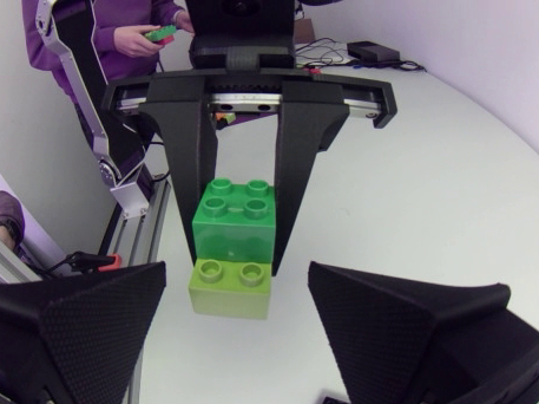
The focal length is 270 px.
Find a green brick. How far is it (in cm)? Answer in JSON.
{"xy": [229, 285], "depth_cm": 9.7}
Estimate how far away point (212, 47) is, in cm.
11.0
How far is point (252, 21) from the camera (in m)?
0.097
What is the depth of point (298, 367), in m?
0.247
